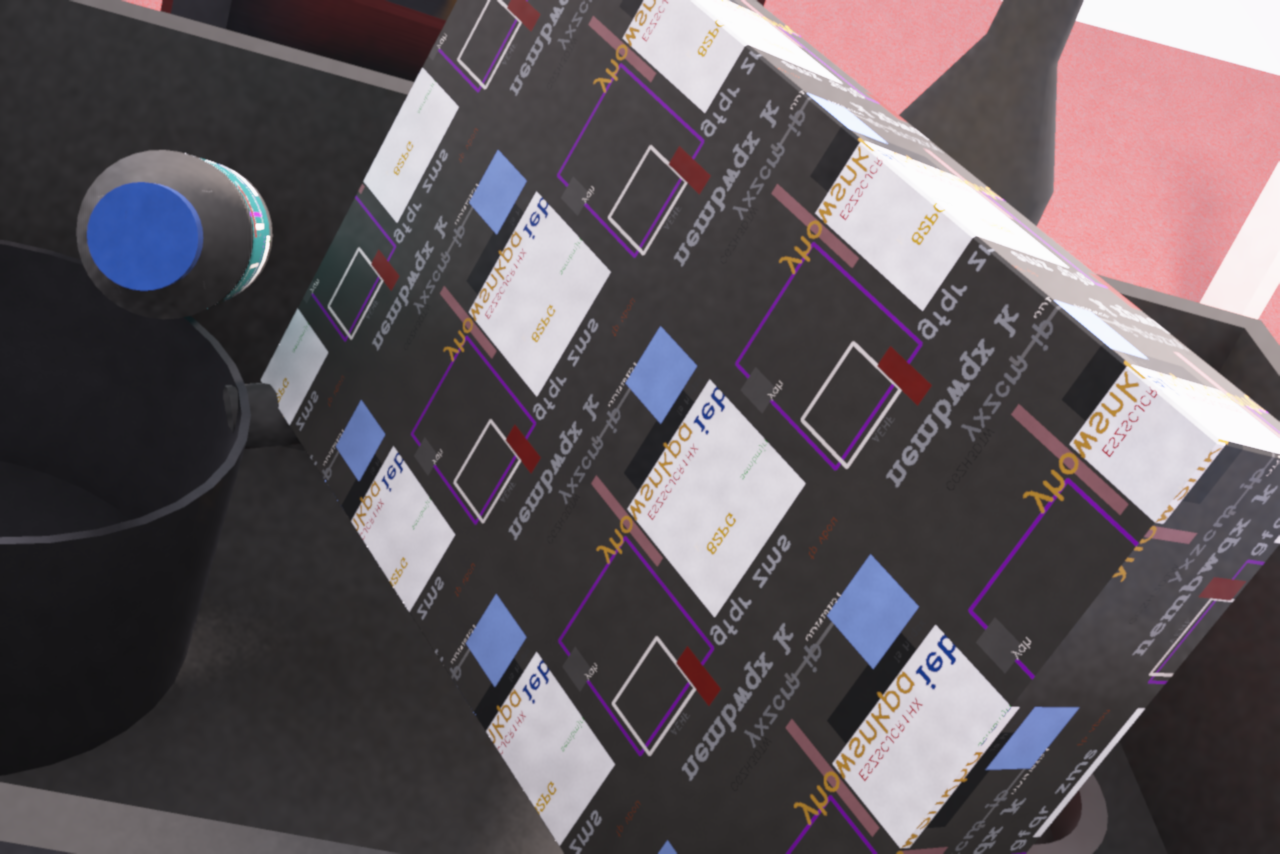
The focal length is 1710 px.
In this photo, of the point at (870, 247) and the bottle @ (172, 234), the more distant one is the bottle @ (172, 234).
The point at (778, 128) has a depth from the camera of 0.428 m.
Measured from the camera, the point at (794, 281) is 0.418 m away.
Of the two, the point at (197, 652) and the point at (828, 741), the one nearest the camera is the point at (828, 741).
